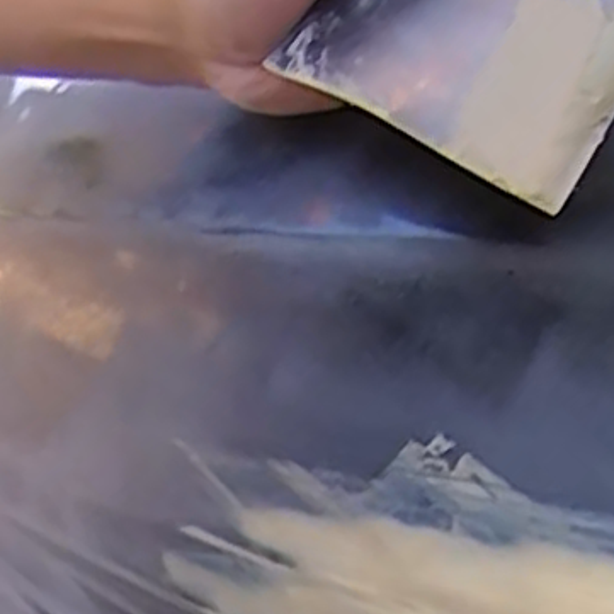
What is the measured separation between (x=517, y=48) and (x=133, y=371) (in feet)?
0.629

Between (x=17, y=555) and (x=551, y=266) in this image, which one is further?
(x=17, y=555)

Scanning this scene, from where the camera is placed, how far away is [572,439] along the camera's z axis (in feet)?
0.934

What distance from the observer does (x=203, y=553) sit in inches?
13.96

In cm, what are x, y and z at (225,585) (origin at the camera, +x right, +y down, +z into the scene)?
(-2.7, 9.2, 34.9)

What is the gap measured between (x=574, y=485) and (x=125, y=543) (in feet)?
0.568

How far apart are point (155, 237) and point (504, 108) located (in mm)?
163

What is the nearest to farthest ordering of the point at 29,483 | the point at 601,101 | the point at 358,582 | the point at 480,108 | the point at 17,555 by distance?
the point at 601,101 < the point at 480,108 < the point at 358,582 < the point at 29,483 < the point at 17,555

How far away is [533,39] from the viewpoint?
253 mm

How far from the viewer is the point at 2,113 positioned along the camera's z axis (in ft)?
1.638

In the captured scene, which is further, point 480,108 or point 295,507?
point 295,507

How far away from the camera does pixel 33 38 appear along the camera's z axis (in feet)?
1.195

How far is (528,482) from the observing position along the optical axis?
292 millimetres

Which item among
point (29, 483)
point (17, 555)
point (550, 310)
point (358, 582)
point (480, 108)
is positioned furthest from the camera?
point (17, 555)

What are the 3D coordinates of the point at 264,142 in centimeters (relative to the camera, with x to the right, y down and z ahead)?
(-1.5, -5.7, 36.3)

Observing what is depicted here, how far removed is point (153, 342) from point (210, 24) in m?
0.112

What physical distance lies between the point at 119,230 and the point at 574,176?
7.96 inches

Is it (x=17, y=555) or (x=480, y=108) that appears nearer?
(x=480, y=108)

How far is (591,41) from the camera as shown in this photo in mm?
239

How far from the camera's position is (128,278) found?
1.262 feet

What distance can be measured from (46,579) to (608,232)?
1.031ft

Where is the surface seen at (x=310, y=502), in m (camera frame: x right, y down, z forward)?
(0.001, 0.061, 0.331)

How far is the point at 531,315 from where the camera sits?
0.291m
